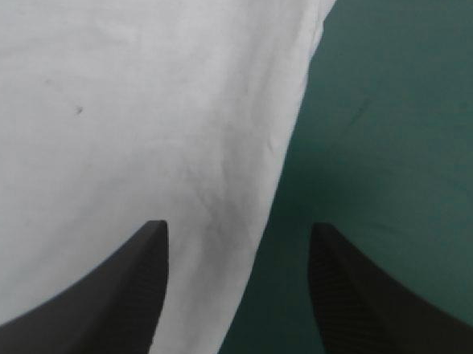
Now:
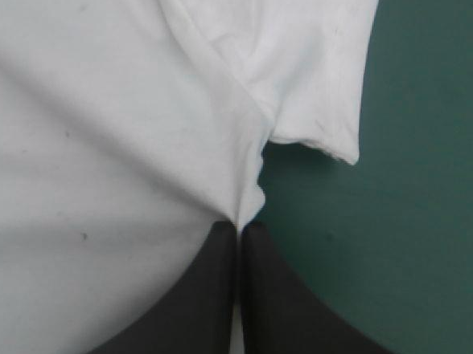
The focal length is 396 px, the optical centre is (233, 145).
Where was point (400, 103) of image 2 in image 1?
out of view
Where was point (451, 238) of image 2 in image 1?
out of view
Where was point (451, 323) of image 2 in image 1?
out of view
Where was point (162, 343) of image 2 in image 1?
on the gripper
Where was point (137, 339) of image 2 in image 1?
on the gripper
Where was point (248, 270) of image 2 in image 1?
on the gripper
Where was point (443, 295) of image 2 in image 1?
out of view
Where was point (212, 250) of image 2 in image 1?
on the gripper
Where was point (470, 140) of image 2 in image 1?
out of view
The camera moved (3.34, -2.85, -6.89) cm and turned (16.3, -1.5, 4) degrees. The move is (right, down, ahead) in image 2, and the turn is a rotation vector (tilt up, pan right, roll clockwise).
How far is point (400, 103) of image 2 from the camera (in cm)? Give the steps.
Same point in image 1: out of view, so can't triangulate
Depth by eye ≈ 22.8 cm
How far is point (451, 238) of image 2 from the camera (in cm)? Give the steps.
Same point in image 1: out of view, so can't triangulate
Depth by eye ≈ 21.8 cm
